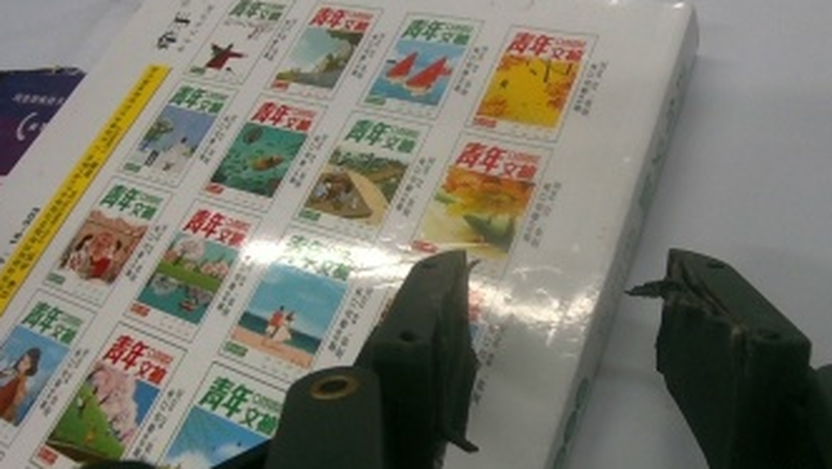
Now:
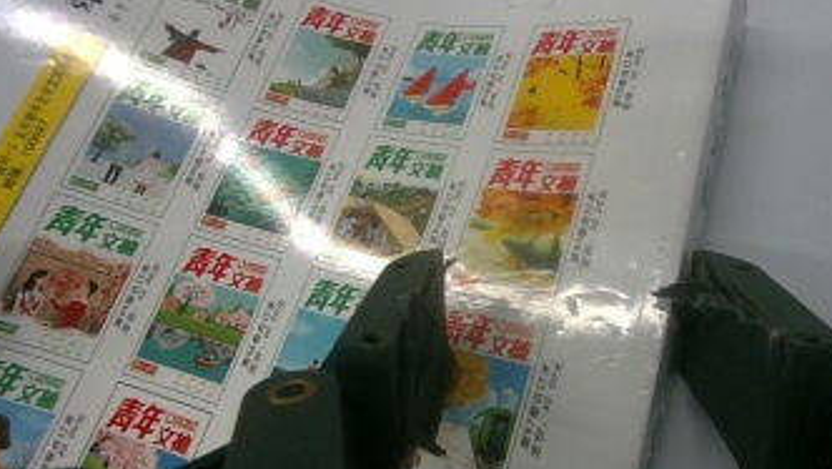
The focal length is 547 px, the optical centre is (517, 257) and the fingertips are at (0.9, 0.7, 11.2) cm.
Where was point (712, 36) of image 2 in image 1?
[665, 61]
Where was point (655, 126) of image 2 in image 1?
[608, 133]
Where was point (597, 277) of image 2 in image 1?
[544, 256]
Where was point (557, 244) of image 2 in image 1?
[512, 224]
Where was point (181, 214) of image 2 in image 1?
[191, 183]
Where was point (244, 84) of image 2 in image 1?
[257, 77]
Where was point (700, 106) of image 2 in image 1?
[648, 121]
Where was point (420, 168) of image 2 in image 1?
[394, 141]
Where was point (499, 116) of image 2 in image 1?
[471, 103]
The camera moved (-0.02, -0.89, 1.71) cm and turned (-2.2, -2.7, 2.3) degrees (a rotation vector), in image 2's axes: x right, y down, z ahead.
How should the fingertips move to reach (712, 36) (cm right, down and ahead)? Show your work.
Same point in image 1: (665, 61)
Lens distortion: small
Corrected for the turn = (665, 61) rotated by (2.2, 2.7, -2.3) degrees = (687, 28)
Parallax in x = 687 - 712 = -25 px
Pixels from centre = 687 - 517 = 170 px
Depth = (focal length * move right - pixels from centre * move ahead) / parallax = (547 * (-0.02) - 170 * 1.71) / (-25) = (-10.94 - 290.7) / (-25) = -301.64 / (-25) = 12.1 cm
Right of the camera = (x - centre x) * depth / focal length = (712 - 517) * 12.1 / 547 = 4.3 cm
Down from the camera = (y - centre y) * depth / focal length = (36 - 257) * 12.1 / 547 = -4.9 cm
Offset = (right, down, depth) - fingertips = (4.3, -4.9, 12.1) - (0.9, 0.7, 11.2) = (3.4, -5.6, 0.9) cm
Between the fingers? no
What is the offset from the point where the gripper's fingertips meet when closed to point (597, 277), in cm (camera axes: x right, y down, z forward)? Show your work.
Same point in image 1: (544, 256)
Lens distortion: small
Corrected for the turn = (544, 256) rotated by (2.2, 2.7, -2.3) degrees = (569, 233)
Parallax in y = 233 - 277 = -44 px
Pixels from centre = 233 - 257 = -24 px
Depth = (focal length * move down - pixels from centre * move ahead) / parallax = (547 * (-0.89) - (-24) * 1.71) / (-44) = (-486.83 - (-41.04)) / (-44) = -445.79 / (-44) = 10.1 cm
Right of the camera = (x - centre x) * depth / focal length = (597 - 517) * 10.1 / 547 = 1.5 cm
Down from the camera = (y - centre y) * depth / focal length = (277 - 257) * 10.1 / 547 = 0.4 cm
Offset = (right, down, depth) - fingertips = (1.5, 0.4, 10.1) - (0.9, 0.7, 11.2) = (0.6, -0.3, -1.1) cm
Between the fingers? yes
